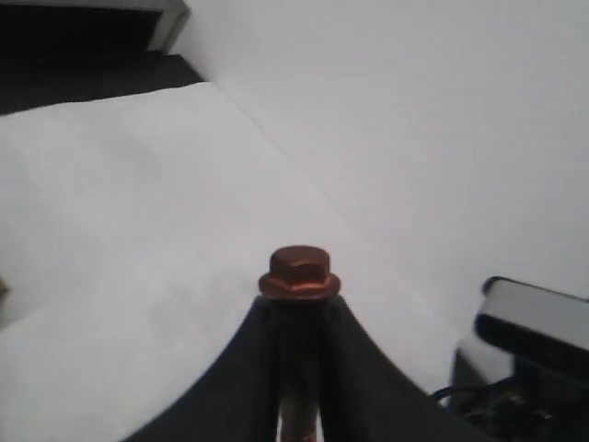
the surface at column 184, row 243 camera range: 48.0 centimeters.
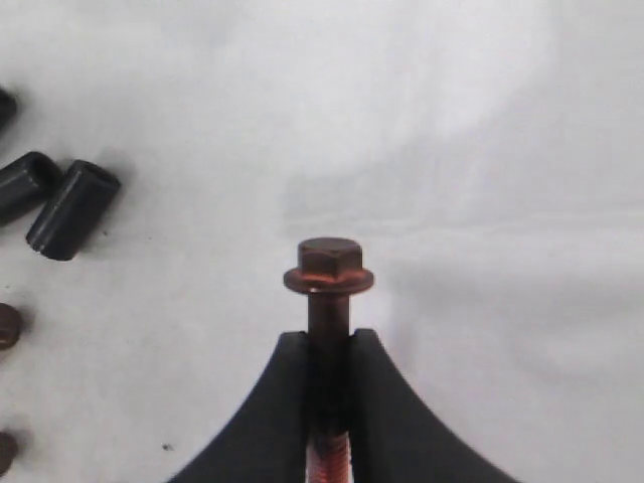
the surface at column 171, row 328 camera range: 19.4 centimeters.
